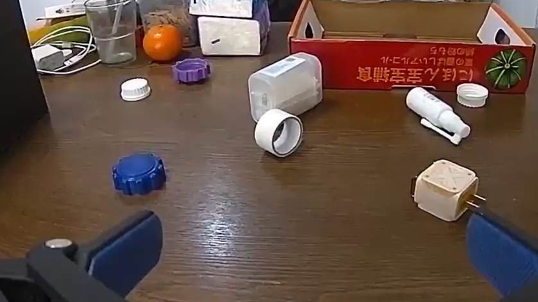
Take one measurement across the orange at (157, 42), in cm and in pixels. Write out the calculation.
Real size ≈ 6.5 cm
Opposite edges: (142, 42), (182, 42)
Size in pixels = 182 − 142 = 40 px
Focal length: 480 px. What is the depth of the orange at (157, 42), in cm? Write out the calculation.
Depth = focal length × real size ÷ size in pixels = 480 × 6.5 ÷ 40 = 78.0 cm
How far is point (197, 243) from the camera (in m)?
0.38
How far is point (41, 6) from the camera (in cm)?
303.7
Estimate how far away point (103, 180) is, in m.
0.46
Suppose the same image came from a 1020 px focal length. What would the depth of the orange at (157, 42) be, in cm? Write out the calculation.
Depth = focal length × real size ÷ size in pixels = 1020 × 6.5 ÷ 40 = 165.8 cm
